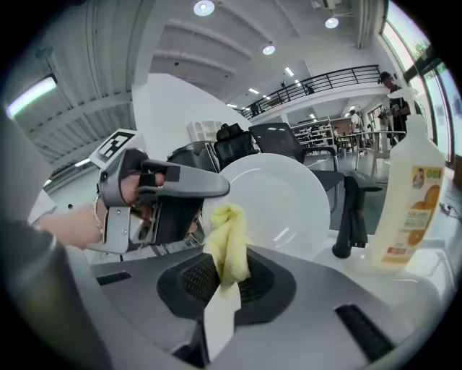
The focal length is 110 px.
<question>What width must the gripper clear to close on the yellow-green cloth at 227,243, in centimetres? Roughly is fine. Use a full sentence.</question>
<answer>The width across the yellow-green cloth at 227,243 works out to 3cm.</answer>
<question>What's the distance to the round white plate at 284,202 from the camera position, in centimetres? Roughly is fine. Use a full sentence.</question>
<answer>Along the camera's viewing axis, the round white plate at 284,202 is 14cm out.</answer>
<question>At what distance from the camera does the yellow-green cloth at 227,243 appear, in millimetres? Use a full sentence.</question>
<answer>The z-distance from the camera to the yellow-green cloth at 227,243 is 83mm.</answer>
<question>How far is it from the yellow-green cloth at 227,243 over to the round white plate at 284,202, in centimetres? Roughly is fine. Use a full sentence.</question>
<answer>Measured point to point, the yellow-green cloth at 227,243 and the round white plate at 284,202 are 10cm apart.</answer>
